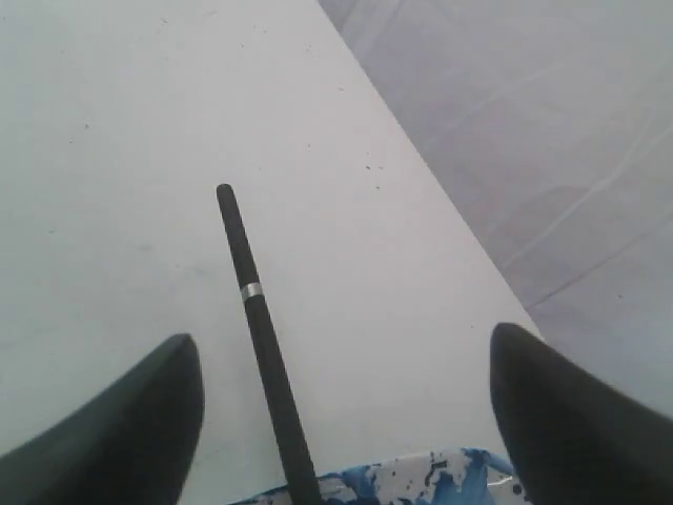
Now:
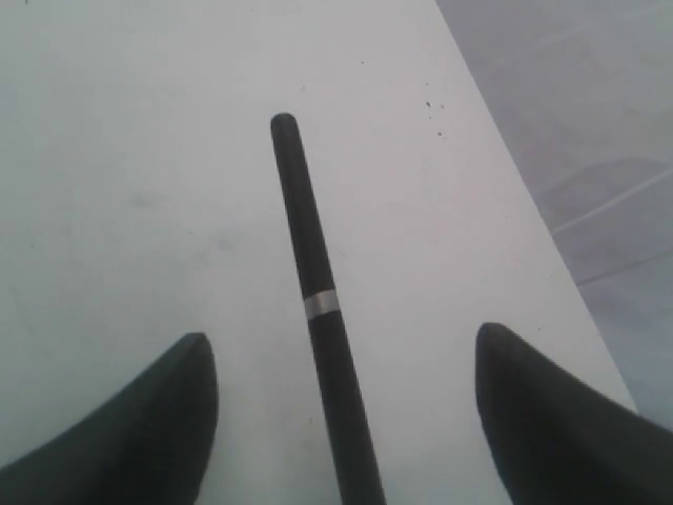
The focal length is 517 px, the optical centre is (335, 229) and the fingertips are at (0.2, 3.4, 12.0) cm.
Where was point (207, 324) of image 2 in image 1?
[191, 328]
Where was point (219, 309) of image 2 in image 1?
[200, 319]
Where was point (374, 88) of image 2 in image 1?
[318, 160]
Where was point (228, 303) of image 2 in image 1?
[207, 315]
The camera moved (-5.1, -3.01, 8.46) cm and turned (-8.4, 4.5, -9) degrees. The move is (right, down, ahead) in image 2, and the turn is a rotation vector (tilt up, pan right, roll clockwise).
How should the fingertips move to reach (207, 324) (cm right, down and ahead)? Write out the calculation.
Same point in image 1: (191, 328)
Lens distortion: small
Without the rotation = (191, 328) rotated by (8.4, -4.5, 9) degrees = (141, 226)
Parallax in y = 226 − 324 = -98 px
Pixels from centre = 226 − 229 = -3 px
Depth = (focal length × move down − pixels from centre × move ahead) ÷ parallax = (517 × (-3.01) − (-3) × 8.46) ÷ (-98) = (-1556.17 − (-25.38)) ÷ (-98) = -1530.79 ÷ (-98) = 15.6 cm
Right of the camera = (x − centre x) × depth ÷ focal length = (207 − 335) × 15.6 ÷ 517 = -3.9 cm
Down from the camera = (y − centre y) × depth ÷ focal length = (324 − 229) × 15.6 ÷ 517 = 2.9 cm
Offset = (right, down, depth) − fingertips = (-3.9, 2.9, 15.6) − (0.2, 3.4, 12.0) = (-4.1, -0.5, 3.6) cm
Between the fingers? no
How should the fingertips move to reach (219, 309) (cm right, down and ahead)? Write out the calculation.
Same point in image 1: (200, 319)
Lens distortion: small
Without the rotation = (200, 319) rotated by (8.4, -4.5, 9) degrees = (151, 218)
Parallax in y = 218 − 309 = -91 px
Pixels from centre = 218 − 229 = -11 px
Depth = (focal length × move down − pixels from centre × move ahead) ÷ parallax = (517 × (-3.01) − (-11) × 8.46) ÷ (-91) = (-1556.17 − (-93.06)) ÷ (-91) = -1463.11 ÷ (-91) = 16.1 cm
Right of the camera = (x − centre x) × depth ÷ focal length = (219 − 335) × 16.1 ÷ 517 = -3.6 cm
Down from the camera = (y − centre y) × depth ÷ focal length = (309 − 229) × 16.1 ÷ 517 = 2.5 cm
Offset = (right, down, depth) − fingertips = (-3.6, 2.5, 16.1) − (0.2, 3.4, 12.0) = (-3.8, -0.9, 4.1) cm
Between the fingers? no
